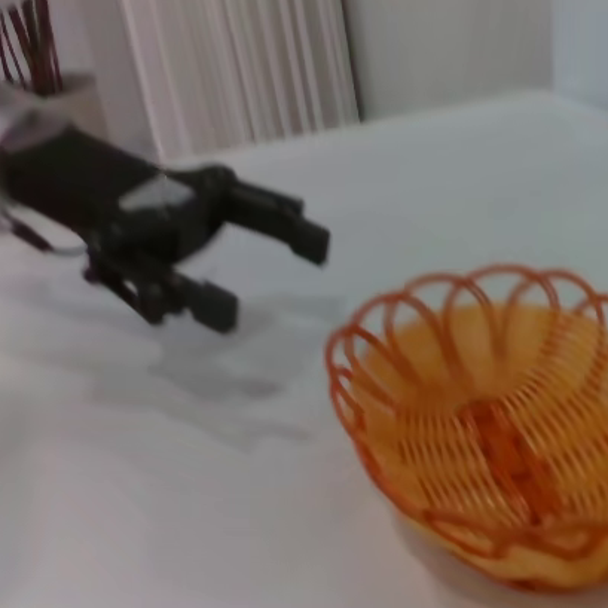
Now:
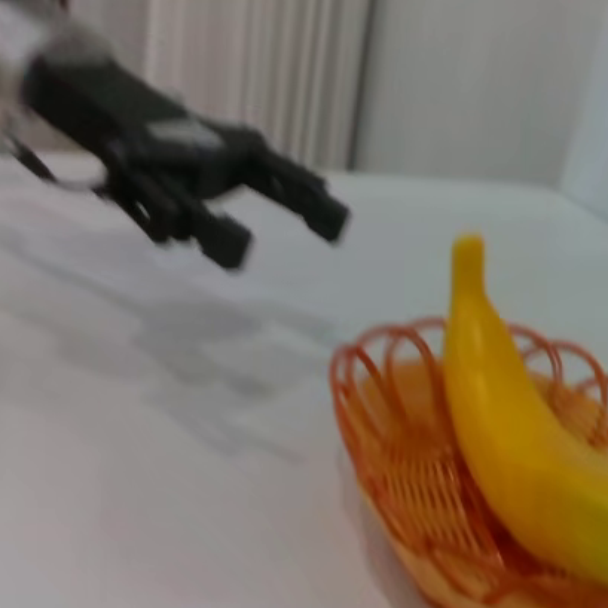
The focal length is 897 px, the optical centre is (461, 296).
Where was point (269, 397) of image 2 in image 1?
[286, 389]
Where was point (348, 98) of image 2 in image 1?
[339, 41]
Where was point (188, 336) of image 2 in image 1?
[202, 346]
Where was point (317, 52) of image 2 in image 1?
[296, 3]
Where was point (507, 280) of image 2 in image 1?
[507, 203]
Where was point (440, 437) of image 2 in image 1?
[452, 389]
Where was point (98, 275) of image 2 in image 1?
[110, 306]
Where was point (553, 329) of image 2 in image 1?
[557, 243]
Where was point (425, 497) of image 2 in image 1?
[442, 454]
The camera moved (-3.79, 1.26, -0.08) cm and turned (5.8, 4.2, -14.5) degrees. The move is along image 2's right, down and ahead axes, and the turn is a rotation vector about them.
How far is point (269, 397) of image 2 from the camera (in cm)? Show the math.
Match in image 1: (286, 389)
Lens distortion: small
Without the rotation = (286, 389) rotated by (-5.8, -4.2, 14.5) degrees = (184, 427)
Parallax in x = 184 - 269 = -85 px
Pixels from centre = 184 - 461 = -277 px
Depth = (focal length * move right - pixels from centre * move ahead) / parallax = (897 * (-3.79) - (-277) * (-0.08)) / (-85) = (-3399.63 - 22.16) / (-85) = -3421.79 / (-85) = 40.3 cm
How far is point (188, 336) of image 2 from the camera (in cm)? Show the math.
Match in image 1: (202, 346)
Lens distortion: small
Without the rotation = (202, 346) rotated by (-5.8, -4.2, 14.5) degrees = (111, 362)
Parallax in x = 111 - 188 = -77 px
Pixels from centre = 111 - 461 = -350 px
Depth = (focal length * move right - pixels from centre * move ahead) / parallax = (897 * (-3.79) - (-350) * (-0.08)) / (-77) = (-3399.63 - 28) / (-77) = -3427.63 / (-77) = 44.5 cm
